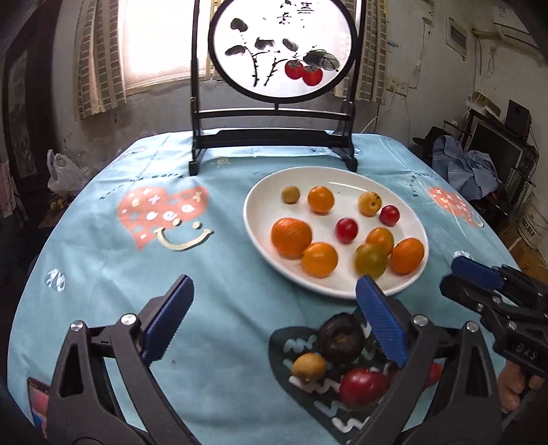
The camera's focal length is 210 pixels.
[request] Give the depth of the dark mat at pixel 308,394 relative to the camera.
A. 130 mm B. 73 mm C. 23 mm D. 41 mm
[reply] A
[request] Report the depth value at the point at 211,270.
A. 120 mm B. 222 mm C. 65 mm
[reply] B
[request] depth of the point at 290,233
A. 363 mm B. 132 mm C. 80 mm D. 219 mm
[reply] D
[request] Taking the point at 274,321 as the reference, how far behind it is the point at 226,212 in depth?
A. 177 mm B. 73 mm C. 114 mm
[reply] C
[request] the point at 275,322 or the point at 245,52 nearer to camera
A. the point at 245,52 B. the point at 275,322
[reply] B
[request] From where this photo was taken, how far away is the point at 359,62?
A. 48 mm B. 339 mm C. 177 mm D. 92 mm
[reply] B
